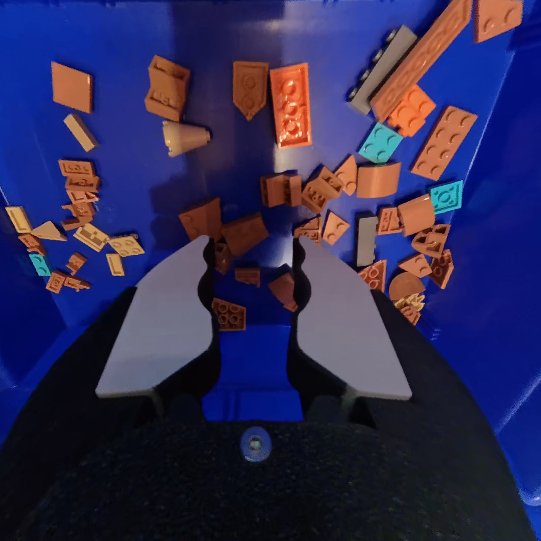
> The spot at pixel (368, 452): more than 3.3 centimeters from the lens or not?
Yes
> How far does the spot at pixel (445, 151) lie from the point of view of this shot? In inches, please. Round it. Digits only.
6
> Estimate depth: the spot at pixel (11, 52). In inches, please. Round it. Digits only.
4
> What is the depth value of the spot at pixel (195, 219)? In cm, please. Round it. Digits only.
15
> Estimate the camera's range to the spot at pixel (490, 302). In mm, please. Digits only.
145
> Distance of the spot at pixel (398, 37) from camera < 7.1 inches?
Yes
